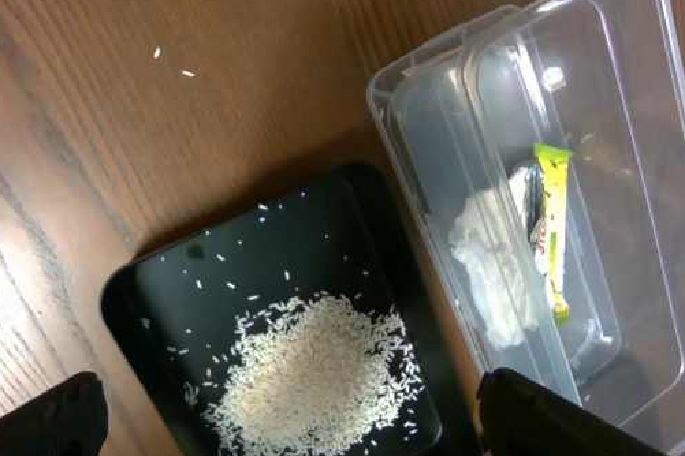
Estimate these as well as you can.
- measured fingertip distance to the black tray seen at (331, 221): 229 millimeters
